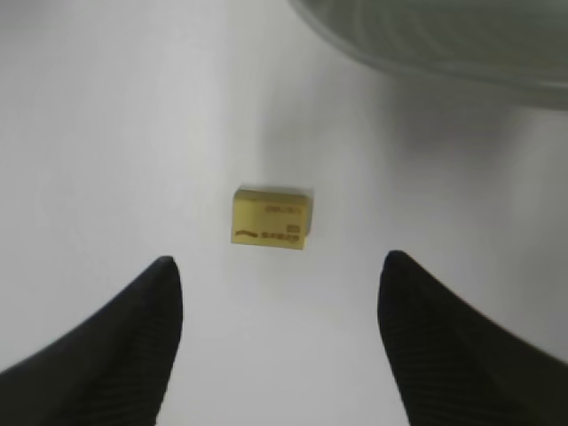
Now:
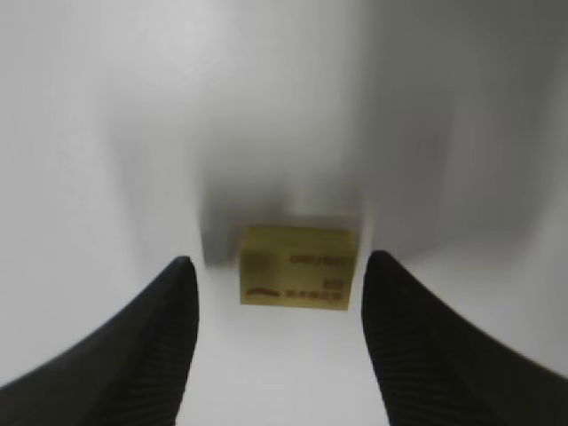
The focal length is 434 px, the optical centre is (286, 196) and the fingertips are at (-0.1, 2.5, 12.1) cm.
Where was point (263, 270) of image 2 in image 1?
[247, 217]
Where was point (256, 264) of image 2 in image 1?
[242, 212]
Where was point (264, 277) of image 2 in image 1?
[247, 222]
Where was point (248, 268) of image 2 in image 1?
[237, 215]
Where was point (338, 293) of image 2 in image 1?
[296, 235]
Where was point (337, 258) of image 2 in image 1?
[296, 208]
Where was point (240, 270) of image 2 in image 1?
[232, 216]
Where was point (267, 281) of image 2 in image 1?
[249, 225]
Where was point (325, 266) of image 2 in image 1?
[288, 214]
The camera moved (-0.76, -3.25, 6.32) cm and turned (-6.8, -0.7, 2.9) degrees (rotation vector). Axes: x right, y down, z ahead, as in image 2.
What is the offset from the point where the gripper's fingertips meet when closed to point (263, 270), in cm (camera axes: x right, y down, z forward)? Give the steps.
In image 1: (247, 217)
Lens distortion: small
Without the rotation = (247, 217) rotated by (6.8, 0.7, -2.9) degrees = (252, 167)
Parallax in y = 167 - 270 = -103 px
Pixels from centre = 167 - 196 = -29 px
Depth = (focal length * move down - pixels from centre * move ahead) / parallax = (434 * (-3.25) - (-29) * 6.32) / (-103) = (-1410.5 - (-183.28)) / (-103) = -1227.22 / (-103) = 11.9 cm
Right of the camera = (x - centre x) * depth / focal length = (263 - 286) * 11.9 / 434 = -0.6 cm
Down from the camera = (y - centre y) * depth / focal length = (270 - 196) * 11.9 / 434 = 2.0 cm
From the fingertips = (right, down, depth) - fingertips = (-0.6, 2.0, 11.9) - (-0.1, 2.5, 12.1) = (-0.5, -0.5, -0.2) cm
If I closed now, would that point be between the fingertips? yes
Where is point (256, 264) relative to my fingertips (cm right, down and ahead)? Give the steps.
In image 1: (242, 212)
Lens distortion: small
Without the rotation = (242, 212) rotated by (6.8, 0.7, -2.9) degrees = (247, 163)
Parallax in y = 163 - 264 = -101 px
Pixels from centre = 163 - 196 = -33 px
Depth = (focal length * move down - pixels from centre * move ahead) / parallax = (434 * (-3.25) - (-33) * 6.32) / (-101) = (-1410.5 - (-208.56)) / (-101) = -1201.94 / (-101) = 11.9 cm
Right of the camera = (x - centre x) * depth / focal length = (256 - 286) * 11.9 / 434 = -0.8 cm
Down from the camera = (y - centre y) * depth / focal length = (264 - 196) * 11.9 / 434 = 1.9 cm
From the fingertips = (right, down, depth) - fingertips = (-0.8, 1.9, 11.9) - (-0.1, 2.5, 12.1) = (-0.7, -0.6, -0.2) cm
If I closed now, would that point be between the fingertips? yes
